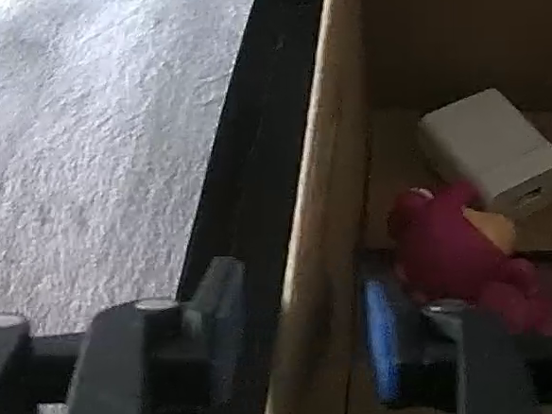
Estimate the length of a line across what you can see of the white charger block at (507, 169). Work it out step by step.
Real size ~ 5.1 cm
Endpoints: (444, 106), (545, 207)
Size in pixels = sqrt((545 - 444)**2 + (207 - 106)**2) = 143 px
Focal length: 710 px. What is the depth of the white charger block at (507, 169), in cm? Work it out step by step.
Distance = focal length * real size / size in pixels = 710 * 5.1 / 143 = 25.3 cm
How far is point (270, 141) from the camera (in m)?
0.278
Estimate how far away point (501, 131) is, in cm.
23.8
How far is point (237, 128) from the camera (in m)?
0.268
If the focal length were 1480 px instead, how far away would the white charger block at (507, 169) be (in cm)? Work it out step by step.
Distance = focal length * real size / size in pixels = 1480 * 5.1 / 143 = 52.8 cm
